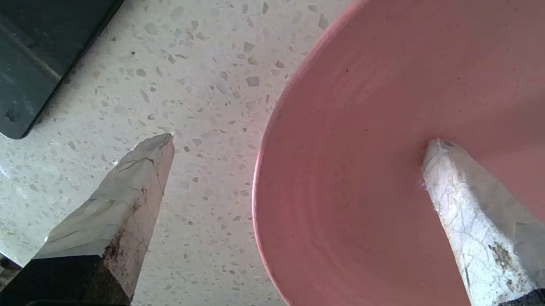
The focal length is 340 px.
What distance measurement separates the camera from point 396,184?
0.470 ft

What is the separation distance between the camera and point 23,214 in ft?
0.630

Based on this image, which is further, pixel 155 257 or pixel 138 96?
pixel 155 257

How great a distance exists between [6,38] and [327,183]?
14.5 centimetres

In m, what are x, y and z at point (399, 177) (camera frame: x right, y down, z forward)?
(0.053, 0.010, 0.142)

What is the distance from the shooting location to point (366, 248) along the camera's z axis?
6.07 inches

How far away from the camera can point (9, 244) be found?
205 millimetres

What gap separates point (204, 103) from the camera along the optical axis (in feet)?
0.493

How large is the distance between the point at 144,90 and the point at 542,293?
0.151 meters

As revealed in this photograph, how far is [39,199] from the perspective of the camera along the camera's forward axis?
18.6 centimetres

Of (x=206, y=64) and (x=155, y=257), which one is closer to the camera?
(x=206, y=64)

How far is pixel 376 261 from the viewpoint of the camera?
0.156m

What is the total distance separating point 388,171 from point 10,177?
19.7cm

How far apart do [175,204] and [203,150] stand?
0.038m

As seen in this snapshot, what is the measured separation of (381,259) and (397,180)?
41 millimetres

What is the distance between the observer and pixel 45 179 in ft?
0.585

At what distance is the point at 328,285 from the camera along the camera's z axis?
0.151 m

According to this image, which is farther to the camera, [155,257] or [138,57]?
[155,257]

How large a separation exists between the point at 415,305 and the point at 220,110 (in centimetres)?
12.9

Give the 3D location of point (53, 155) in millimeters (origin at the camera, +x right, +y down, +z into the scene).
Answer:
(-114, 1, 171)

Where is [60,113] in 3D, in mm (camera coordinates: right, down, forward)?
(-101, -19, 158)
